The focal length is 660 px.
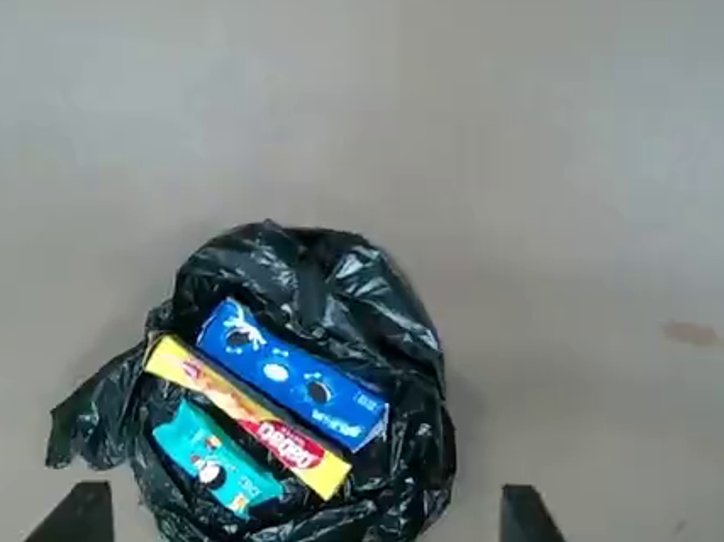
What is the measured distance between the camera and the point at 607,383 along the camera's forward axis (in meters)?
0.657

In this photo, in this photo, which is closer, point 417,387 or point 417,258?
point 417,387

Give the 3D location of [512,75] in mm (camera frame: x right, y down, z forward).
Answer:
(139, -181, 613)

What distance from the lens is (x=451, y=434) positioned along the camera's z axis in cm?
62.2

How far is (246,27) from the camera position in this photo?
1.976 feet

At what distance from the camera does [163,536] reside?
648 mm

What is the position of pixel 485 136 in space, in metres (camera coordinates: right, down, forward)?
(0.115, -0.126, 0.621)

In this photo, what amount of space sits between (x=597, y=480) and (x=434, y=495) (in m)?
0.177

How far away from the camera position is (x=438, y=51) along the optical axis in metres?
0.609

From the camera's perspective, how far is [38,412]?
0.655 metres

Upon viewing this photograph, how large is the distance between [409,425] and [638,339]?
0.241 m

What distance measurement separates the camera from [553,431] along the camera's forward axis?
66.4cm

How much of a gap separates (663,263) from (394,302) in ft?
0.874

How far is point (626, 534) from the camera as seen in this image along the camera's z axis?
682 millimetres

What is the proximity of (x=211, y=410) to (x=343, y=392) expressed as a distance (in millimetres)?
152

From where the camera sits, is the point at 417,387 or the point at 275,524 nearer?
the point at 417,387

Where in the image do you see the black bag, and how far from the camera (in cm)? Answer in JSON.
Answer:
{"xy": [284, 444], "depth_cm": 56.2}
